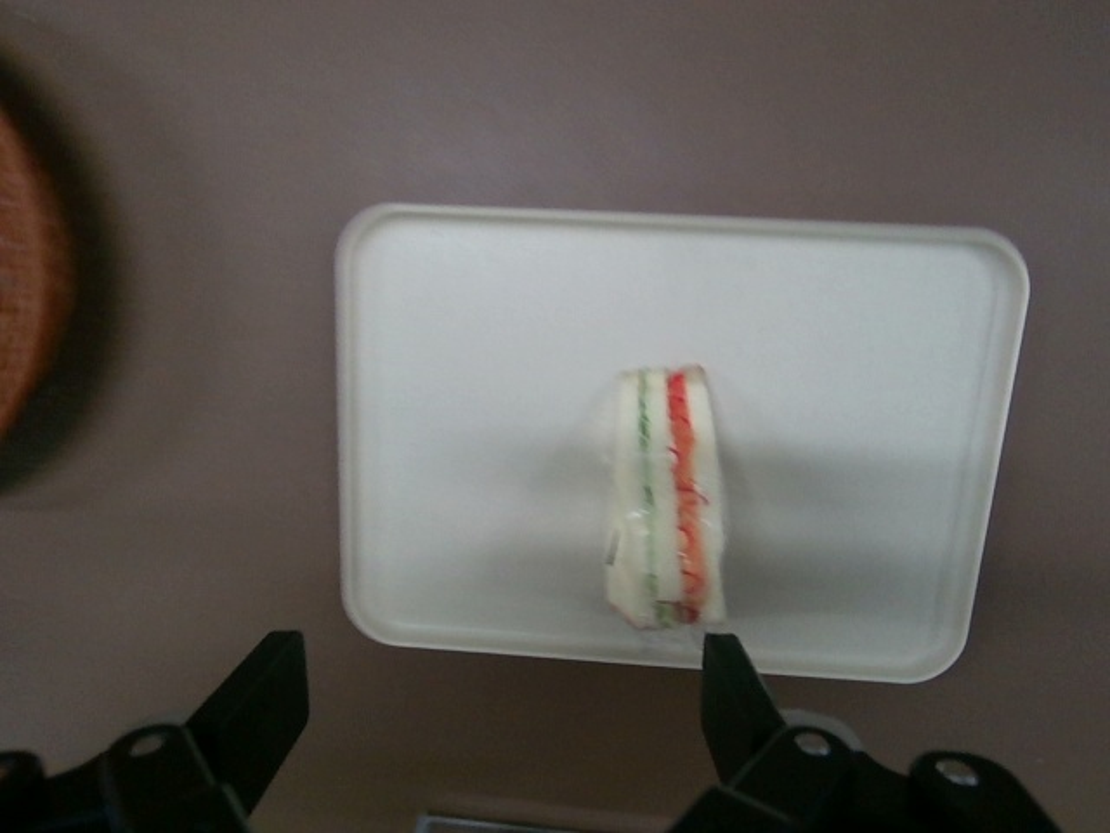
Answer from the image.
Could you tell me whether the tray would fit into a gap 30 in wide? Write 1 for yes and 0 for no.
1
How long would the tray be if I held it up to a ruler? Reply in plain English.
Approximately 15.2 in.
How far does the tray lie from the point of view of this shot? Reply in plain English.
Depth: 15.5 in.
